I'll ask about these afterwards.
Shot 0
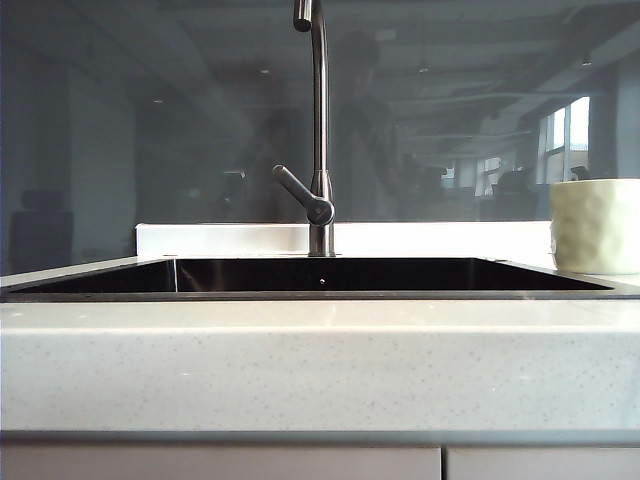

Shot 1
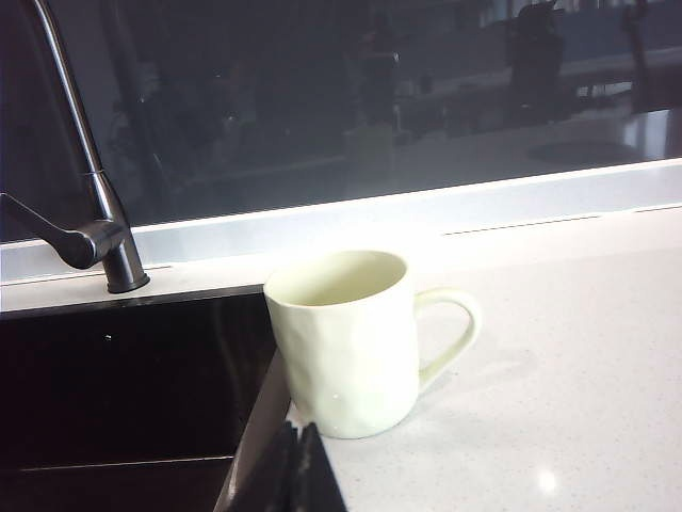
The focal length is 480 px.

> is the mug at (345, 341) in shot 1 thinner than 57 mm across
no
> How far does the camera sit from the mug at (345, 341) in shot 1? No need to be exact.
265 mm
